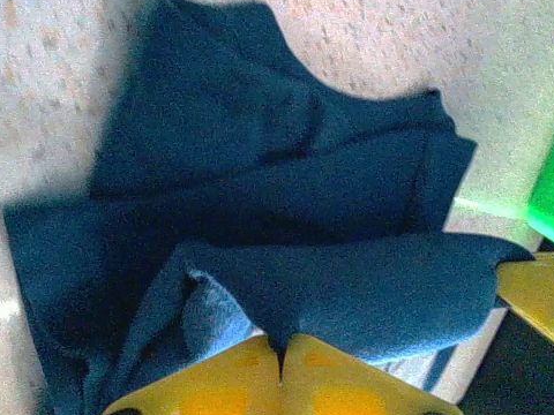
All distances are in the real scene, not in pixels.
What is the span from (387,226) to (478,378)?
64.9cm

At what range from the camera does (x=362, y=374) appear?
0.074m

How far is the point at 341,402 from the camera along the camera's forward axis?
7.2 cm

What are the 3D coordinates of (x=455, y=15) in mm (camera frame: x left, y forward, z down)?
(-99, 246, -107)

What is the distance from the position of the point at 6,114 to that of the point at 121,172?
0.037m

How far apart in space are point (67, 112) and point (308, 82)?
0.095 m

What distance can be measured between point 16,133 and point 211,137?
0.061 m

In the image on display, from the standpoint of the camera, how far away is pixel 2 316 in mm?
137

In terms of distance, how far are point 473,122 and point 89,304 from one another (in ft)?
0.936

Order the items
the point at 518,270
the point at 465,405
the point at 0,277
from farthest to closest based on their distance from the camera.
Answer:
the point at 465,405
the point at 518,270
the point at 0,277

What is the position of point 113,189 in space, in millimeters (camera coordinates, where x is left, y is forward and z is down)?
(52, 143, -6)

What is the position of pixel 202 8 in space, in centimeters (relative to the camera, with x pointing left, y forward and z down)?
(2.4, 14.0, -6.3)

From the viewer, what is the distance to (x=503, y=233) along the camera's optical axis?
507 millimetres

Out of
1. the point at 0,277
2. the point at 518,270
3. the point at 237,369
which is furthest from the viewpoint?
the point at 518,270

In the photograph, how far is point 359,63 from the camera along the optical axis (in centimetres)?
20.6

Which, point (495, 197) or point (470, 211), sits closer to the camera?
point (470, 211)

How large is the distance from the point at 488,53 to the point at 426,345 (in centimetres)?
21.0

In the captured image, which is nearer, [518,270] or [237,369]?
[237,369]

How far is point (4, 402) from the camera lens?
15.0 centimetres

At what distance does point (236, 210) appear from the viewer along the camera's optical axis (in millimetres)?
175

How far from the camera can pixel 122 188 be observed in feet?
0.476

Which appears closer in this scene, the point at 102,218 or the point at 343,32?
the point at 102,218

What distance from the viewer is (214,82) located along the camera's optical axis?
0.148 metres
